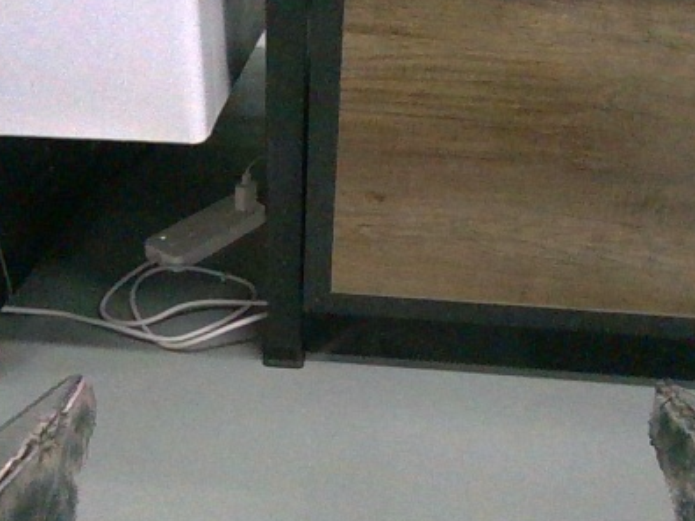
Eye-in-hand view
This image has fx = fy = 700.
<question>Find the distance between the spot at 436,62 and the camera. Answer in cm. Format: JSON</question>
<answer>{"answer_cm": 66.8}</answer>
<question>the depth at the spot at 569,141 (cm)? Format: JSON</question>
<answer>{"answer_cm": 70.3}</answer>
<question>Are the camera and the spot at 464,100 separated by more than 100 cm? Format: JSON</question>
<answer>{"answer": false}</answer>
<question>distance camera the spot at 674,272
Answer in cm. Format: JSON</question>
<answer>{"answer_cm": 77.7}</answer>
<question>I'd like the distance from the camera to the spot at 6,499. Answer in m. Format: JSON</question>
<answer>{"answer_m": 0.074}</answer>
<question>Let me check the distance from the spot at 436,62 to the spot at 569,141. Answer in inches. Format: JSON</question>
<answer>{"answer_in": 6.2}</answer>
